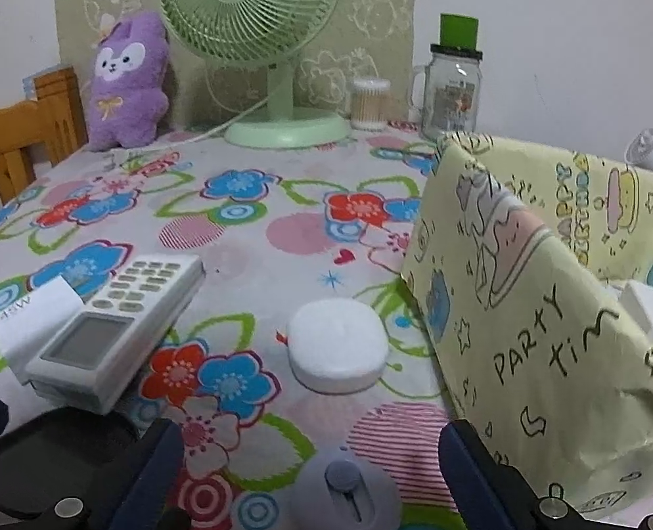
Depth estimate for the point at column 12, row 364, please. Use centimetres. 16 cm
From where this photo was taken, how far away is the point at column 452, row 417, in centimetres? 16 cm
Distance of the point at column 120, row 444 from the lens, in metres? 0.14 m
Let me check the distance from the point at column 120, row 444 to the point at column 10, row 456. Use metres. 0.05 m
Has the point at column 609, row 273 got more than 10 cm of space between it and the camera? yep
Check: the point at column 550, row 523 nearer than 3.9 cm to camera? nope
